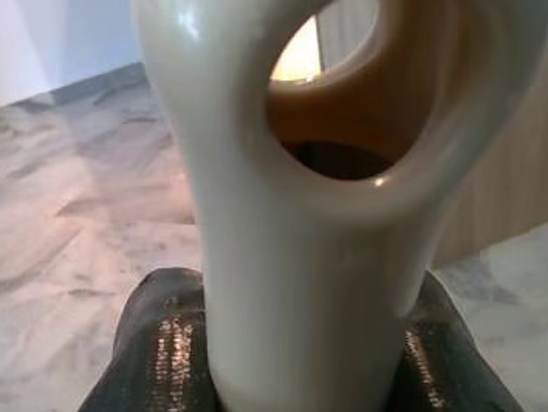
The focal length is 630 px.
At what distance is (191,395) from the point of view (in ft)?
0.210

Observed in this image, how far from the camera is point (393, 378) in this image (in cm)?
6.8

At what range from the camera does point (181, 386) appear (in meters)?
0.065

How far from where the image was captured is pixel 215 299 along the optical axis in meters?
0.061

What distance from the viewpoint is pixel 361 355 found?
60 mm

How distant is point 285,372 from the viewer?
2.39 inches

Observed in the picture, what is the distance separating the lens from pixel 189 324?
7.0 cm

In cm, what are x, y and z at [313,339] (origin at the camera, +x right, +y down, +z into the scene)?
(0.4, 1.3, 5.9)

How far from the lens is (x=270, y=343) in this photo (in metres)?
0.059

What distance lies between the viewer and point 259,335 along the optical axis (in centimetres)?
5.9
